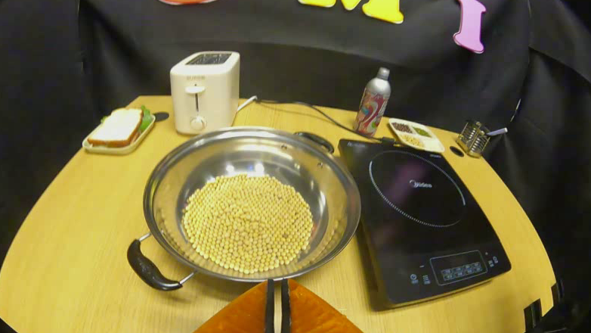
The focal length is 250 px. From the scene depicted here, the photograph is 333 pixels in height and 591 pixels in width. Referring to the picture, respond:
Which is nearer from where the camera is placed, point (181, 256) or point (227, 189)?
point (181, 256)

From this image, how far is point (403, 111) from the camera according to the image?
81.4 centimetres

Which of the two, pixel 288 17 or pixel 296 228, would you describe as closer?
pixel 296 228

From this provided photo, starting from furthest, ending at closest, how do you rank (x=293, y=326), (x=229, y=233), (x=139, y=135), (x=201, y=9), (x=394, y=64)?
(x=394, y=64), (x=201, y=9), (x=139, y=135), (x=229, y=233), (x=293, y=326)

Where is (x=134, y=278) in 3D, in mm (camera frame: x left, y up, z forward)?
(181, -140, 201)

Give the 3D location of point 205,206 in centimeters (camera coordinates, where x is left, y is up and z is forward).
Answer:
(11.5, -5.7, 29.1)

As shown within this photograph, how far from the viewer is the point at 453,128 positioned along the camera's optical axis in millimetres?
811

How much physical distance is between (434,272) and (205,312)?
10.01 inches

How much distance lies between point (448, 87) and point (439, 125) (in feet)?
0.58

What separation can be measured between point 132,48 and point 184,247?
719mm

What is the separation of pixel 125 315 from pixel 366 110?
1.958 ft

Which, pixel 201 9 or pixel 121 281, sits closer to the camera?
pixel 121 281

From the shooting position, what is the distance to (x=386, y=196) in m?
0.32

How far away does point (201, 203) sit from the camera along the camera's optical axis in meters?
0.29

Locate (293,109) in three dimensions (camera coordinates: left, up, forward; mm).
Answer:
(4, 176, 639)

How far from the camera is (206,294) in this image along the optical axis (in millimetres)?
208

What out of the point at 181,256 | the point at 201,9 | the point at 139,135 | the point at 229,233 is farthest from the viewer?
the point at 201,9

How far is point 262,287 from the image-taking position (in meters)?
0.13

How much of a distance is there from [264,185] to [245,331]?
265 mm

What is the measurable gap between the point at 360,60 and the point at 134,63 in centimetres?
72.7

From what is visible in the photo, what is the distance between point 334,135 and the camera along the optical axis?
21.73 inches

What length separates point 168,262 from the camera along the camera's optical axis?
0.23 metres

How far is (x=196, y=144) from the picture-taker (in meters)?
0.31
